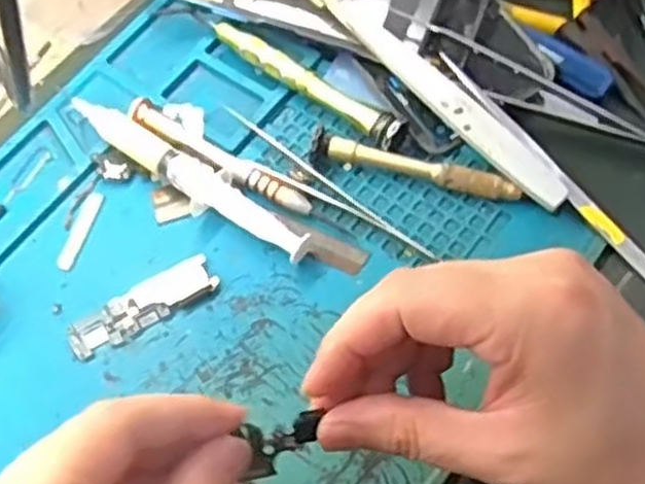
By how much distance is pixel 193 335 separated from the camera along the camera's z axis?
32.7 cm

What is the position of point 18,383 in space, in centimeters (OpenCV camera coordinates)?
(-12.5, 5.8, 31.8)

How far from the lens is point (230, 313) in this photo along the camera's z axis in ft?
1.088

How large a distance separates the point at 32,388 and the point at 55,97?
0.142 metres

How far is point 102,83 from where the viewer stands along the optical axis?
38.9 centimetres

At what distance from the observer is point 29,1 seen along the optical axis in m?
0.427

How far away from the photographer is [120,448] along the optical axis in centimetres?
21.3

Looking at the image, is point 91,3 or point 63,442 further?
point 91,3

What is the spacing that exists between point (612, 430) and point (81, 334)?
8.28 inches

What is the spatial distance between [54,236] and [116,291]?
0.133ft

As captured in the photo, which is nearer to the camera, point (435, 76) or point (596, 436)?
point (596, 436)

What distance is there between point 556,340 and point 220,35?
24.2cm

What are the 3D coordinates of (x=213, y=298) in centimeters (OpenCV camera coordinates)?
(-4.6, 2.4, 33.5)

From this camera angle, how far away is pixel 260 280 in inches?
13.35

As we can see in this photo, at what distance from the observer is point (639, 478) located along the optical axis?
0.739ft

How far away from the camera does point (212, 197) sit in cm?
35.2

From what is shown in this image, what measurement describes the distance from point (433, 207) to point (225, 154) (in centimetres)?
9.5

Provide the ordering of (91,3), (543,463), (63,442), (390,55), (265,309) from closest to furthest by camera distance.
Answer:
1. (63,442)
2. (543,463)
3. (265,309)
4. (390,55)
5. (91,3)

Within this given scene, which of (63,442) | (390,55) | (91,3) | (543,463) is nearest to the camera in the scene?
(63,442)

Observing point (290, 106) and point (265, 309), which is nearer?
point (265, 309)

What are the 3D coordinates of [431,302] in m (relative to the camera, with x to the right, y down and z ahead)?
(0.031, 0.018, 0.225)

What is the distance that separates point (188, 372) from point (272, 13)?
178 millimetres

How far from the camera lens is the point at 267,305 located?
333mm
